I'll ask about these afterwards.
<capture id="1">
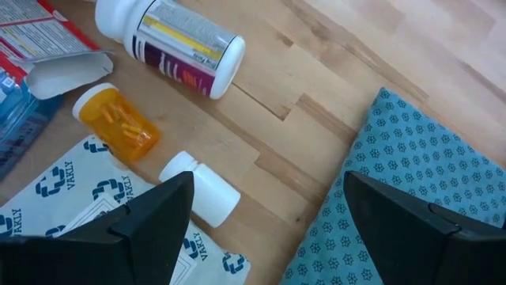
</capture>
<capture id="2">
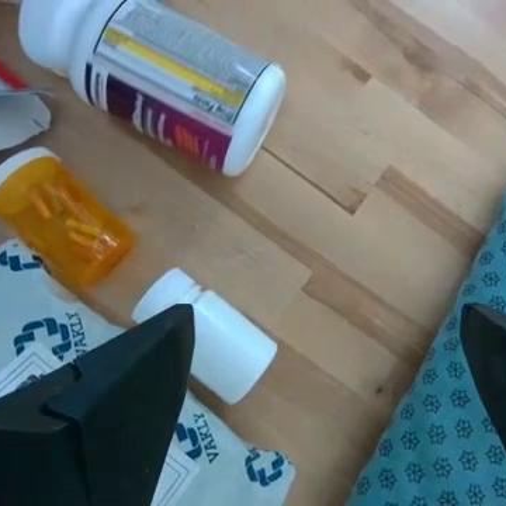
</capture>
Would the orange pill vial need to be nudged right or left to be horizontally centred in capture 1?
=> right
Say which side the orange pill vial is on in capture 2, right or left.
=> left
